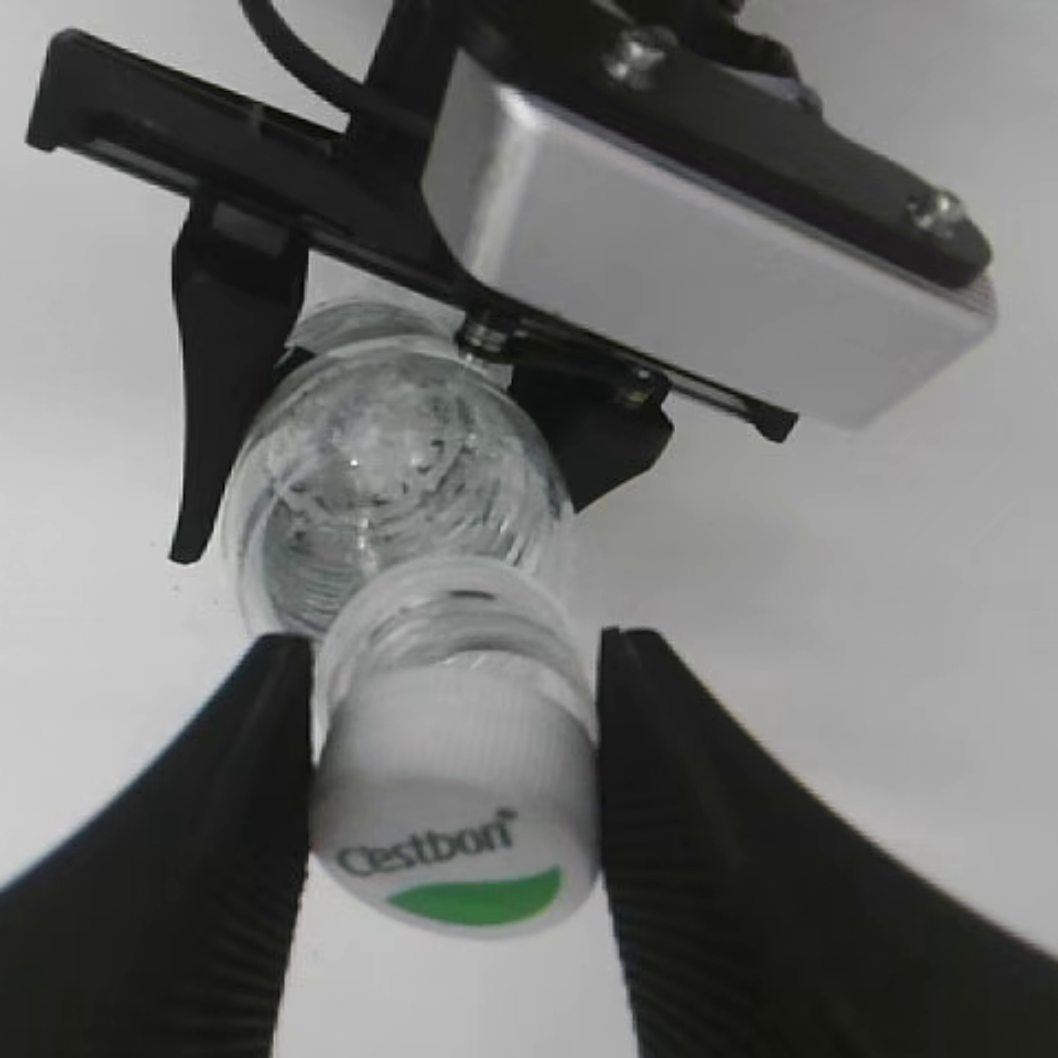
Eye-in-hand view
Question: Edge to edge, how wide is the white cap (cm)? Answer in JSON.
Answer: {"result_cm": 2.8}

